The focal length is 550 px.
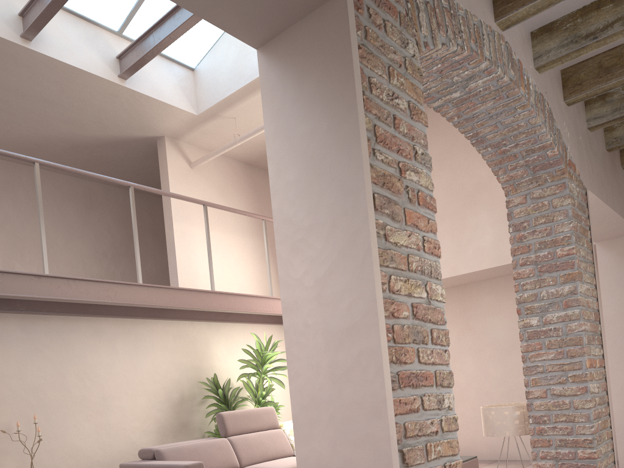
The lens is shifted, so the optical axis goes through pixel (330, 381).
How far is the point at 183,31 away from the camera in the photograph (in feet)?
15.9

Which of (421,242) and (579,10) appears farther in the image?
(579,10)

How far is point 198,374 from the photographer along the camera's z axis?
651 centimetres

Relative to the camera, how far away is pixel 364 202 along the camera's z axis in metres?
1.63

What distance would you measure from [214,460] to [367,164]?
402 centimetres

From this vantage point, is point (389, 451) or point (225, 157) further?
point (225, 157)

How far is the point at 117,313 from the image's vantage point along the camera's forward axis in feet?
18.9

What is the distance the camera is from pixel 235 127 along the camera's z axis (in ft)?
21.4

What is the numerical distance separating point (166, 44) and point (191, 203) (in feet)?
6.49

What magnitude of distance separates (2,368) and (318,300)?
4.23m

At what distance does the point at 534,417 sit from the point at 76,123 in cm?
572

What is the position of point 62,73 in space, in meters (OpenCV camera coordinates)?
(-2.51, -2.89, 5.17)

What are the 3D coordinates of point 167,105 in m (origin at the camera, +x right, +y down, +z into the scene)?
(-1.74, -2.95, 5.89)

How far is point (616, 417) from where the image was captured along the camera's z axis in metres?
5.30

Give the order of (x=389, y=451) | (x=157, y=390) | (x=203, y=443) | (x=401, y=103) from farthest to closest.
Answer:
1. (x=157, y=390)
2. (x=203, y=443)
3. (x=401, y=103)
4. (x=389, y=451)

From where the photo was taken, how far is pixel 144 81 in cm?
566

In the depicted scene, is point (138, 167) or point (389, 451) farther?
point (138, 167)

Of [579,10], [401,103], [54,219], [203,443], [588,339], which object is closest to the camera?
[401,103]

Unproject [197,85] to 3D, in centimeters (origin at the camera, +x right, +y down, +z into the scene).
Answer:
(-148, -329, 614)

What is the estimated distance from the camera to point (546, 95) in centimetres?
315

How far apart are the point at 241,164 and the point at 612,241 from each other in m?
4.76

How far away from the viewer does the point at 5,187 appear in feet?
22.2

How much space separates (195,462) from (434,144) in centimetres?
459
